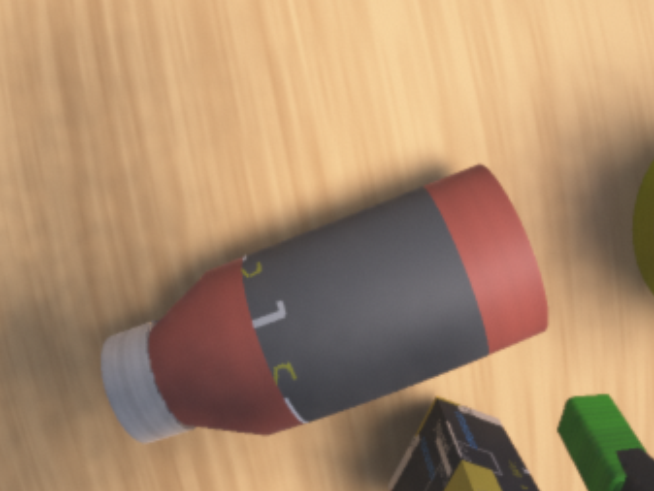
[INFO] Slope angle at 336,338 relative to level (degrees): 3°
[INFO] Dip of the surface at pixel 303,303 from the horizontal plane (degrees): 28°
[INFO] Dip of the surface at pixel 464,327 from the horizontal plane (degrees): 19°
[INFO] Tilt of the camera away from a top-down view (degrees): 9°
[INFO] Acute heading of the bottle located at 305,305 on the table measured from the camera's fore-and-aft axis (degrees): 65°
